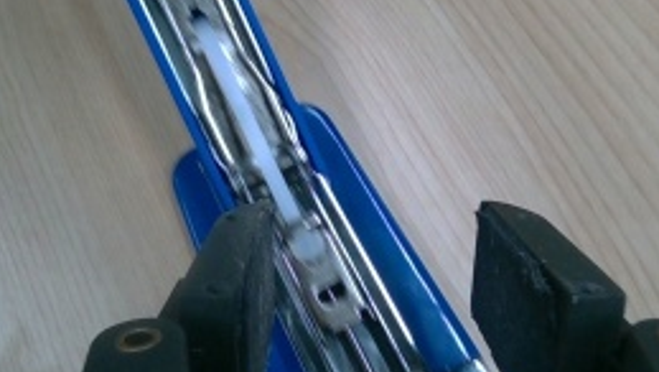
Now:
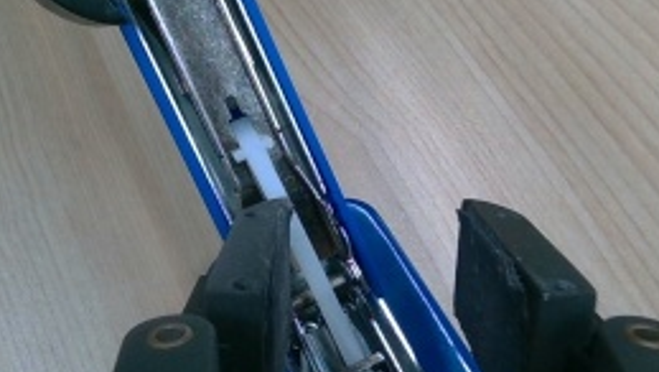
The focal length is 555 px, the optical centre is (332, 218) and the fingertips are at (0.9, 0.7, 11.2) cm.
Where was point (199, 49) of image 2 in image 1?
out of view
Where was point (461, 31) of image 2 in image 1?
out of view
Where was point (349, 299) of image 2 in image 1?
[295, 180]
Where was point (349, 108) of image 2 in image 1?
[310, 29]
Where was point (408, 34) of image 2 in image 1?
out of view
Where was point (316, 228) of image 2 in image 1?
[267, 117]
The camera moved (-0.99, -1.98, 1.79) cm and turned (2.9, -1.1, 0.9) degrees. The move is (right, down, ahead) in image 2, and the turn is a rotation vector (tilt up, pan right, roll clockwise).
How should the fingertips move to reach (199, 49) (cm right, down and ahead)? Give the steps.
In image 1: out of view, so can't triangulate
Estimated depth ≈ 10.8 cm
Right of the camera = (x − centre x) × depth ÷ focal length = (199 − 332) × 10.8 ÷ 555 = -2.6 cm
Down from the camera = (y − centre y) × depth ÷ focal length = (49 − 218) × 10.8 ÷ 555 = -3.3 cm
From the fingertips = (right, down, depth) − fingertips = (-2.6, -3.3, 10.8) − (0.9, 0.7, 11.2) = (-3.5, -4.0, -0.4) cm
Between the fingers? no
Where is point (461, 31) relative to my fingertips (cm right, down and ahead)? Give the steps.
In image 1: out of view, so can't triangulate
Estimated depth ≈ 17.4 cm
Right of the camera = (x − centre x) × depth ÷ focal length = (461 − 332) × 17.4 ÷ 555 = 4.0 cm
Down from the camera = (y − centre y) × depth ÷ focal length = (31 − 218) × 17.4 ÷ 555 = -5.9 cm
From the fingertips = (right, down, depth) − fingertips = (4.0, -5.9, 17.4) − (0.9, 0.7, 11.2) = (3.1, -6.6, 6.2) cm
Between the fingers? no
